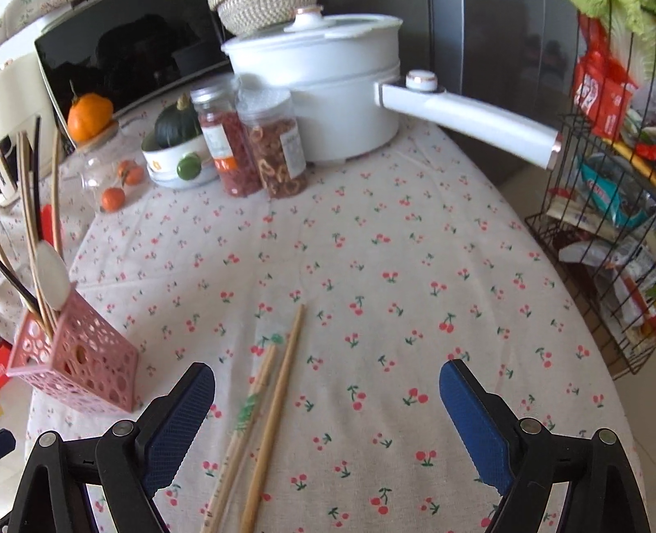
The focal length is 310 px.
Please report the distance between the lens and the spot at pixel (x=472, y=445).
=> The camera is 6.5 cm from the spot at pixel (x=472, y=445).
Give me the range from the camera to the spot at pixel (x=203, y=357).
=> Roughly 23.7 cm.
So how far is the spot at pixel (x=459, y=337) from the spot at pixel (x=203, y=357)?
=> Best guess: 20.9 cm.
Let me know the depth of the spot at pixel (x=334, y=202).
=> Roughly 33.6 cm.
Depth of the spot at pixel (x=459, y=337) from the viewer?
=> It's roughly 22.1 cm from the lens.
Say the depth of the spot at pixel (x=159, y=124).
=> Close to 35.2 cm.
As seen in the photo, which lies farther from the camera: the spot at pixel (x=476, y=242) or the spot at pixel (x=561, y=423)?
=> The spot at pixel (x=476, y=242) is the farther one.
